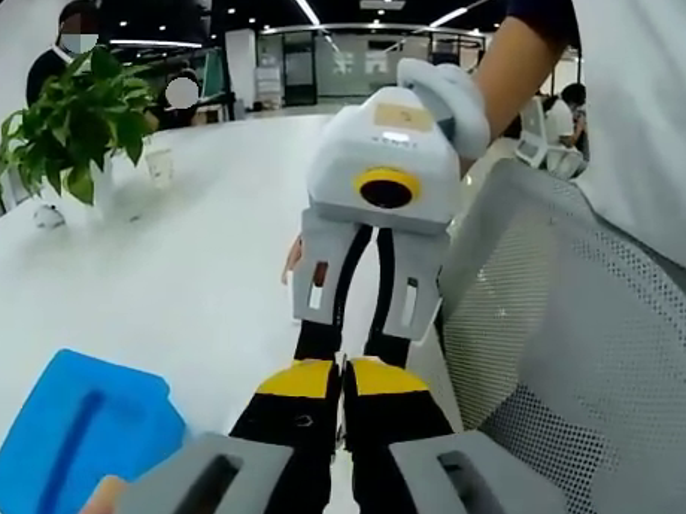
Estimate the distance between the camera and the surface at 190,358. Depth: 254 millimeters.
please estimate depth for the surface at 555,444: 164 millimeters from the camera.
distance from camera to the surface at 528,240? Roughly 233 millimeters from the viewpoint.
